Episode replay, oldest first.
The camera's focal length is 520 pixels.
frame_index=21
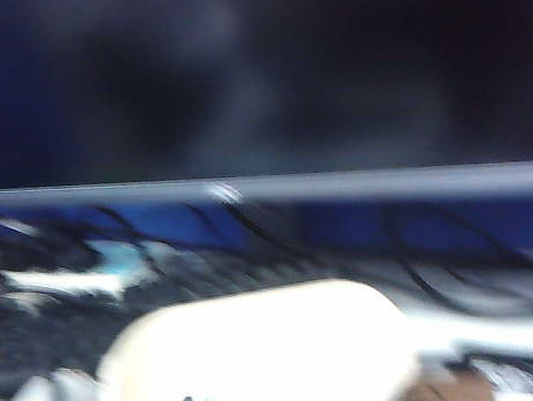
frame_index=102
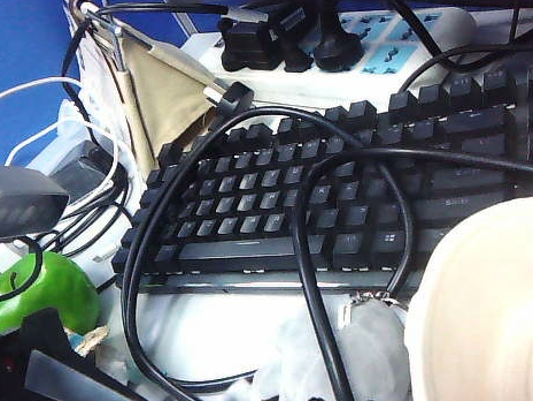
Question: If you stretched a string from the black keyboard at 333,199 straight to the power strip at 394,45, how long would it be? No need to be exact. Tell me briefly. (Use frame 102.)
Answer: It comes to 6 inches.

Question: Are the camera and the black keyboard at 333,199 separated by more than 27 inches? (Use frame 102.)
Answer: No

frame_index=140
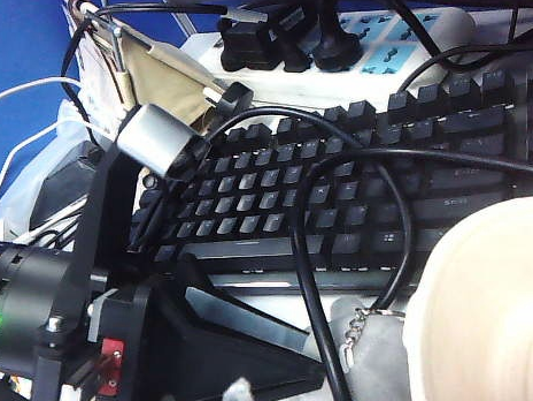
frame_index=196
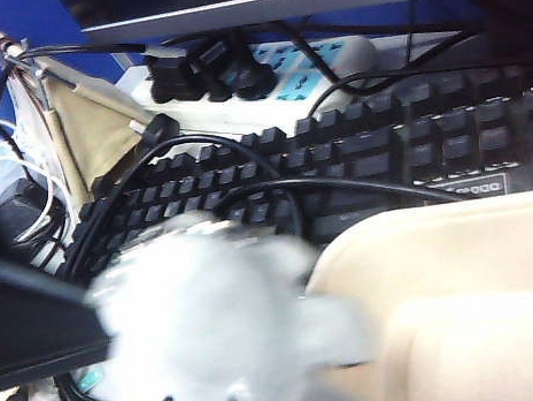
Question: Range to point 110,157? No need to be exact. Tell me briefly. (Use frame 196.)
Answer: Point 110,157 sits about 20 inches away.

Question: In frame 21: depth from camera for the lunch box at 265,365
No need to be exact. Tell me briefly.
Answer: Its depth is about 15 inches.

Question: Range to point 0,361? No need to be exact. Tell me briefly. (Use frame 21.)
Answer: 17 inches, roughly.

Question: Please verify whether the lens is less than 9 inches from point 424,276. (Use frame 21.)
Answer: No

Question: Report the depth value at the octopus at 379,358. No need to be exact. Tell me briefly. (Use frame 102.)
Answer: Roughly 9 inches.

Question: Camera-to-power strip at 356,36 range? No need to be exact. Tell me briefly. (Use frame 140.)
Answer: It's 17 inches away.

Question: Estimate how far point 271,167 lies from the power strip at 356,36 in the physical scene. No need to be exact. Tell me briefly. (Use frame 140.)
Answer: Roughly 5 inches.

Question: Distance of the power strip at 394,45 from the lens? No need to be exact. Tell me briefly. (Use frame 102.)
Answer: Its depth is about 16 inches.

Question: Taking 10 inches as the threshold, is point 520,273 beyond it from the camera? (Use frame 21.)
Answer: Yes

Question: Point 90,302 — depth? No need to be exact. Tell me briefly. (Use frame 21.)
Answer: I'd estimate 19 inches.

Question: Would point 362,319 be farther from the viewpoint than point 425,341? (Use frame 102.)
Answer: Yes

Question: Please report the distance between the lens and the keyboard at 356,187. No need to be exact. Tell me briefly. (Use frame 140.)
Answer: 13 inches.

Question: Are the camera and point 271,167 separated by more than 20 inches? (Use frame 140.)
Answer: No

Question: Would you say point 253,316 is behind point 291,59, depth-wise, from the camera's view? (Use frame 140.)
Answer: No

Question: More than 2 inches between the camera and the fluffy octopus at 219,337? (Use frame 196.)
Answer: Yes

